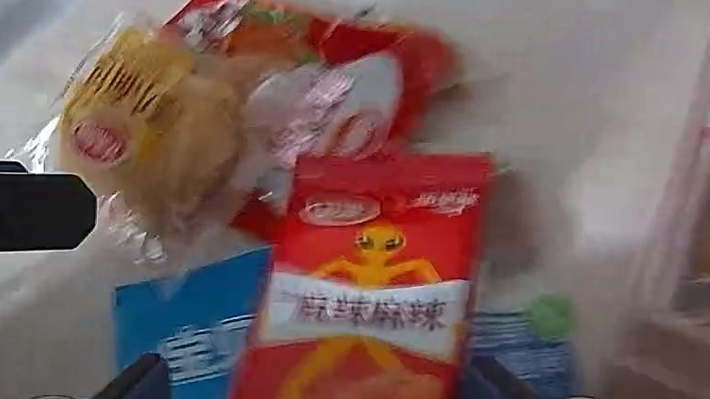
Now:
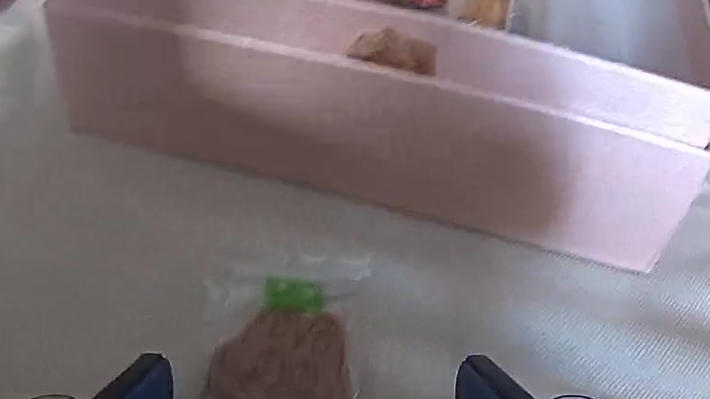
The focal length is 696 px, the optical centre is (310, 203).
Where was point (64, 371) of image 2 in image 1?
out of view
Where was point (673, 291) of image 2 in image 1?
out of view
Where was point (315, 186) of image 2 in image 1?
out of view
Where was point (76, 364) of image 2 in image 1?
out of view
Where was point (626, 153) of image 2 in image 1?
out of view
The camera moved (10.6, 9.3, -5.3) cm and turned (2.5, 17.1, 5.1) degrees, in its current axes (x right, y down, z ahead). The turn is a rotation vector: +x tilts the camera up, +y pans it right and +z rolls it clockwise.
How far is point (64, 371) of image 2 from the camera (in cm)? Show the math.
In image 1: out of view, so can't triangulate
Depth ≈ 16.8 cm
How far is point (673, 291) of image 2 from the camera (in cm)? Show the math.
In image 1: out of view, so can't triangulate
Depth ≈ 18.7 cm
